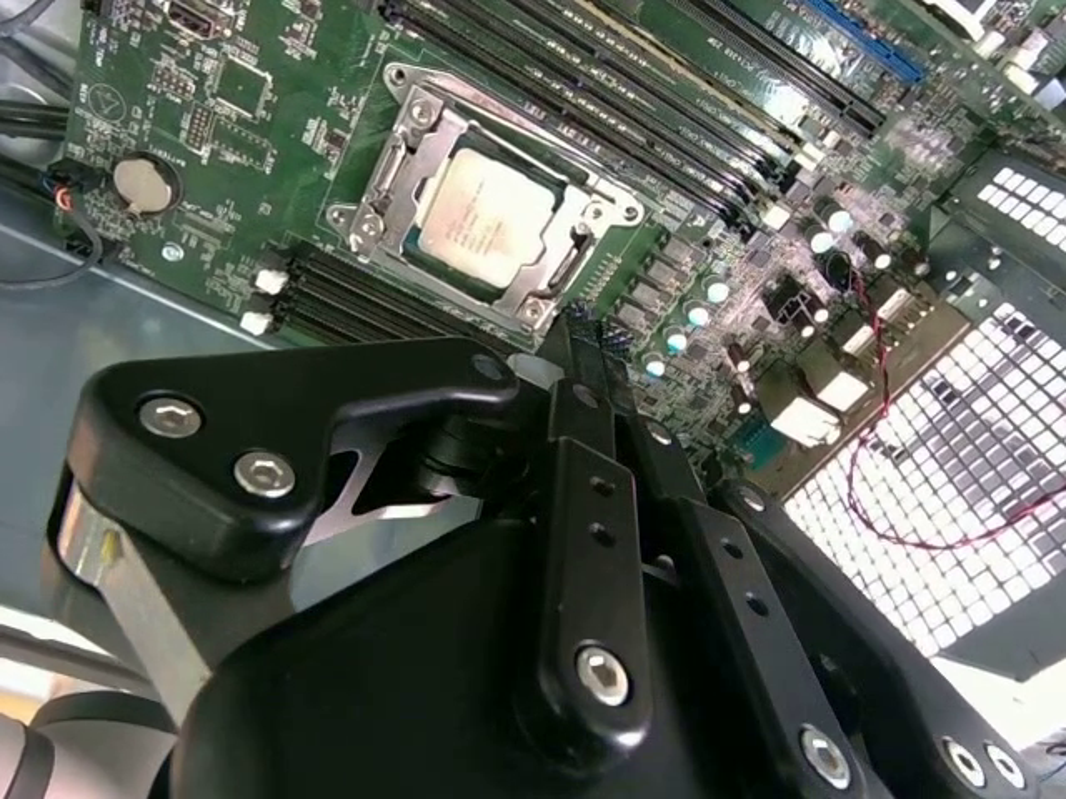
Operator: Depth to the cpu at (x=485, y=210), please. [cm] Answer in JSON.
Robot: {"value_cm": 24}
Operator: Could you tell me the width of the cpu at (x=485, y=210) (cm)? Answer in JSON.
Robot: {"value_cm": 4}
